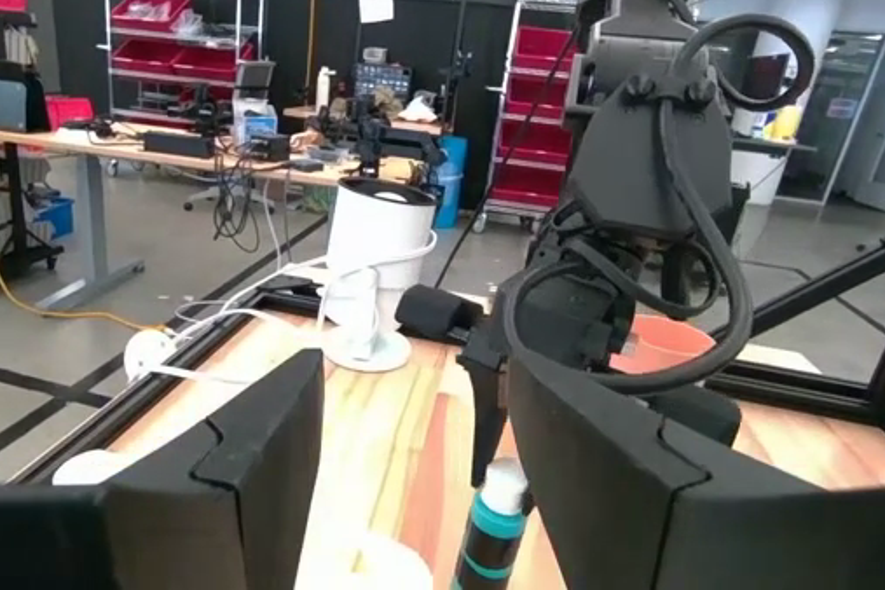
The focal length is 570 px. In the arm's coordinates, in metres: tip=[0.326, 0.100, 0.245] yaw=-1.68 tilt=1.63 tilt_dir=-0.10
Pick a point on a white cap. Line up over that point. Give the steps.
White cap: at (505, 482)
Going straight down, the gripper lands: below the picture
Offset right in the picture ≈ 0.064 m
Offset up in the picture ≈ 0.125 m
Picture right, in the arm's axes = (cos(yaw), sin(yaw)) = (cos(-1.68), sin(-1.68)) = (-0.109, -0.994)
Picture up, in the arm's axes = (-sin(yaw), cos(yaw)) = (0.994, -0.109)
Move = offset right * picture right + offset up * picture up = 0.064 * (-0.109, -0.994) + 0.125 * (0.994, -0.109) = (0.117, -0.077) m
New position = tip + move = (0.326, 0.100) + (0.117, -0.077) = (0.443, 0.023) m
Length of the move = sqrt(0.117^2 + (-0.077)^2) = 0.140 m
Lined up before moving (within 0.02 m)? 0.140 >= 0.02, so no
